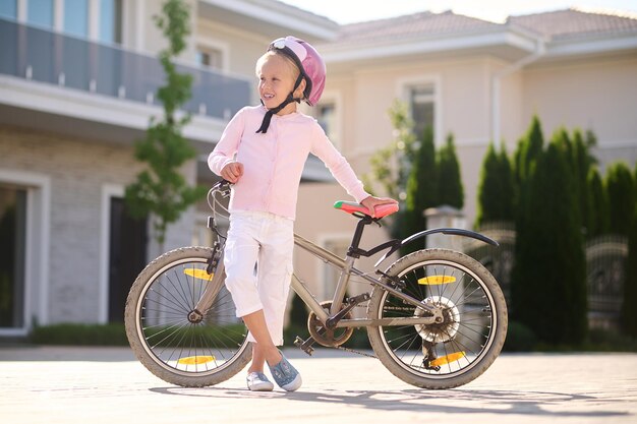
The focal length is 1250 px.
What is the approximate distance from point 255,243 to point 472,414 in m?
1.87

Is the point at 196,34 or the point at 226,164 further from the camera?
the point at 196,34

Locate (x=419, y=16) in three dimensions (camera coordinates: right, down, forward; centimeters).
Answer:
(270, -520, 3338)

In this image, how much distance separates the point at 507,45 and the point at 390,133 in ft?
12.9

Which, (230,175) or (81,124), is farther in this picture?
(81,124)

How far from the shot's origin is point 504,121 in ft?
99.3

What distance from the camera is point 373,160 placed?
2753cm

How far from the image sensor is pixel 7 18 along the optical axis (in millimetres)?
18438

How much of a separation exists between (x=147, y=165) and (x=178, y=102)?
282 centimetres

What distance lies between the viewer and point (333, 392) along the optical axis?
20.5ft

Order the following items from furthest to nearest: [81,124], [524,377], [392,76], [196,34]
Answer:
[392,76] → [196,34] → [81,124] → [524,377]

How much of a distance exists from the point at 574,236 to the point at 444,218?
7.77 feet

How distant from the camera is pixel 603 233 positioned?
2320cm

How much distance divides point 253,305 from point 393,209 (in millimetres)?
972

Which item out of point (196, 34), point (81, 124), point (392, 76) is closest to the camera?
point (81, 124)

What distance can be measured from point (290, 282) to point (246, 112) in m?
0.92

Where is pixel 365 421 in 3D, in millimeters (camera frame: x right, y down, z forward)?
(174, 770, 4605)

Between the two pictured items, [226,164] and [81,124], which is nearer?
[226,164]

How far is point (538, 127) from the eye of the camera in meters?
22.6

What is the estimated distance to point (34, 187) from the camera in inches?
804

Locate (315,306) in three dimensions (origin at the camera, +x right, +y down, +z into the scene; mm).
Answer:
(-13, 496, 6570)

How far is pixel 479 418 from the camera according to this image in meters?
4.74

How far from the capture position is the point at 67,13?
20.5 meters
